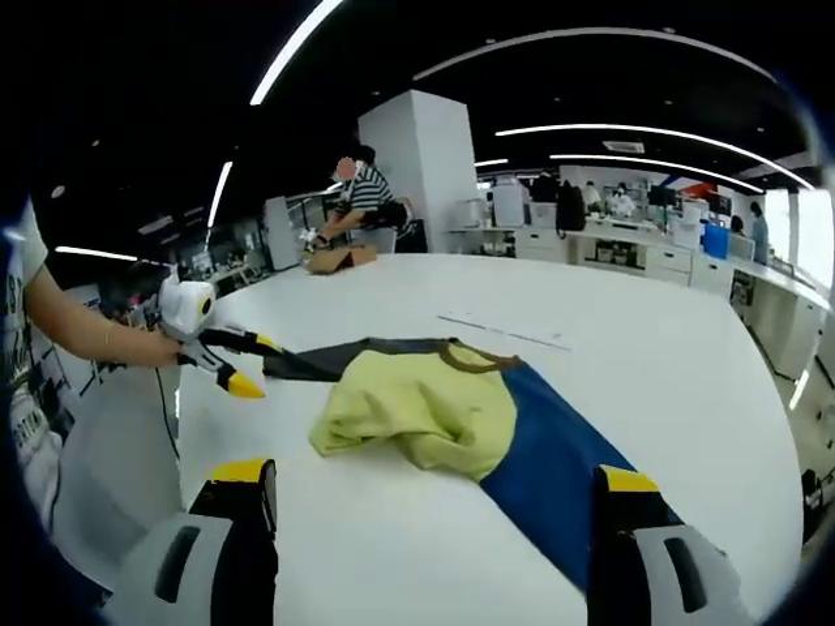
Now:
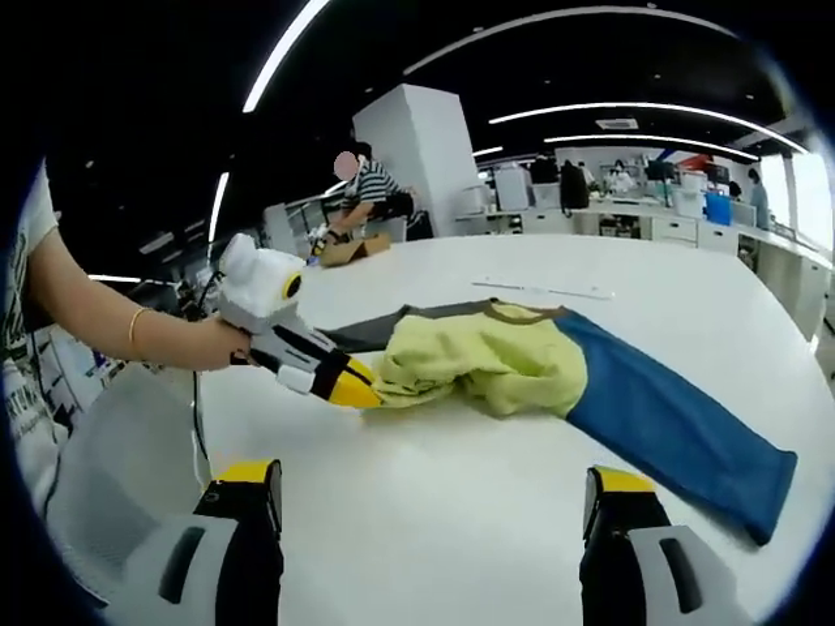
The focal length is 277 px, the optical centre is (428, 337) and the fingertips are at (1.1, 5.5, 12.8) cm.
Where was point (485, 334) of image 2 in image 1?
[424, 386]
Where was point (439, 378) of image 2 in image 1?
[370, 428]
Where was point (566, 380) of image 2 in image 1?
[484, 449]
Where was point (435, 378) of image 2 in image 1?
[367, 427]
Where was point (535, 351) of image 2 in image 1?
[461, 413]
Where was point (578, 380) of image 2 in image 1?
[498, 448]
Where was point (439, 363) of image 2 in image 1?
[373, 412]
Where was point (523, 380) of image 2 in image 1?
[443, 443]
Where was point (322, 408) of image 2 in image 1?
[277, 436]
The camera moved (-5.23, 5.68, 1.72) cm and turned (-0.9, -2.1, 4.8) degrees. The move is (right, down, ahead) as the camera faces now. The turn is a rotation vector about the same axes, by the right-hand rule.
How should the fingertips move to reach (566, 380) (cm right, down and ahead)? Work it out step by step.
Match in image 1: (484, 449)
Lens distortion: too large to triangulate
Depth ≈ 21.9 cm
Right of the camera ≈ 12.1 cm
Down from the camera ≈ 3.7 cm
From the fingertips = (right, down, depth) - fingertips = (12.1, 3.7, 21.9) - (1.1, 5.5, 12.8) = (11.0, -1.8, 9.1) cm
Is that point where the fingertips would close? no
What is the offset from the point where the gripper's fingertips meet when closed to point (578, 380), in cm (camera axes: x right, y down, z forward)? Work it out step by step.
Match in image 1: (498, 448)
Lens distortion: too large to triangulate
Depth ≈ 22.5 cm
Right of the camera ≈ 13.7 cm
Down from the camera ≈ 3.9 cm
From the fingertips = (right, down, depth) - fingertips = (13.7, 3.9, 22.5) - (1.1, 5.5, 12.8) = (12.6, -1.6, 9.7) cm
Is that point where the fingertips would close? no
